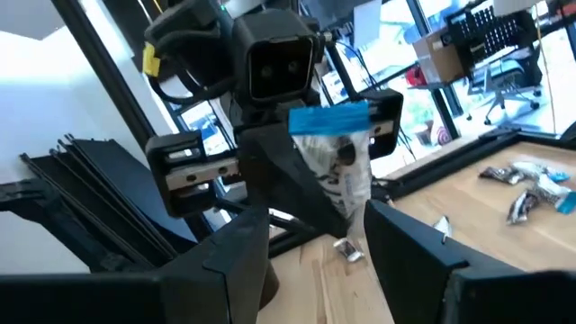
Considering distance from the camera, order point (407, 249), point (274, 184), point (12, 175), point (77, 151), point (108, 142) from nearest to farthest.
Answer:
point (407, 249) < point (274, 184) < point (12, 175) < point (77, 151) < point (108, 142)

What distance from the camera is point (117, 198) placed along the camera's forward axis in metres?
2.716

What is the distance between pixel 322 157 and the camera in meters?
0.121

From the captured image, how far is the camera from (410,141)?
351.7 cm

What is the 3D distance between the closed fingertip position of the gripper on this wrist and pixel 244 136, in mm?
86

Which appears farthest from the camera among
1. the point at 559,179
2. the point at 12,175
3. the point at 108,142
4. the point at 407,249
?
the point at 108,142

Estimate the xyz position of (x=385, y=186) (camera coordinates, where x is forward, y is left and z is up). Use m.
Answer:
(0.694, -0.219, -0.059)

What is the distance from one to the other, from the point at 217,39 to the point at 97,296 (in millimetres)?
227

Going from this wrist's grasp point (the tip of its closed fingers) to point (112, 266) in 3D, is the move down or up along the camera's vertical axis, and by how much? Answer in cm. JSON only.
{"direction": "down", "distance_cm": 24.0}

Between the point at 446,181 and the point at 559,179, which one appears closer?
the point at 559,179

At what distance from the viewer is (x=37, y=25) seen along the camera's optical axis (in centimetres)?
268.3

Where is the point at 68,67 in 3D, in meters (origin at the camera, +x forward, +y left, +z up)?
(3.241, 2.528, 1.057)

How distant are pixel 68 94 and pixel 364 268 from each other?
3.774 metres

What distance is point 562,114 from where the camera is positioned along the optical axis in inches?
97.94

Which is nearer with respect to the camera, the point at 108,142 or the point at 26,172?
the point at 26,172

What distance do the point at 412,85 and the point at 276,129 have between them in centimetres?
288.7

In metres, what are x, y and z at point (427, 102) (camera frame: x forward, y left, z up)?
(3.346, -1.538, 0.689)

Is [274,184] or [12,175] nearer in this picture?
[274,184]

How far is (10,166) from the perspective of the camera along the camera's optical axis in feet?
7.767

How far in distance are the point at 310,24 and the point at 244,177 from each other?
0.364 ft

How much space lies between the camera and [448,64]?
215.6 centimetres

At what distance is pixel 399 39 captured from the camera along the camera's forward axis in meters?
3.518

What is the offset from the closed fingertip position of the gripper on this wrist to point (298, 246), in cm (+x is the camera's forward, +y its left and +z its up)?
(57.3, -0.1, -17.8)

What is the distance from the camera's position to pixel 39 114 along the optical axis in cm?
275.1

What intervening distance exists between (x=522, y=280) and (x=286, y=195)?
13.4cm

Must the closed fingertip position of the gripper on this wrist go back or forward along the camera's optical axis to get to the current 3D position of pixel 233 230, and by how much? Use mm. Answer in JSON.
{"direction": "back", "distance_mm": 31}

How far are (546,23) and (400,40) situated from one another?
5.430ft
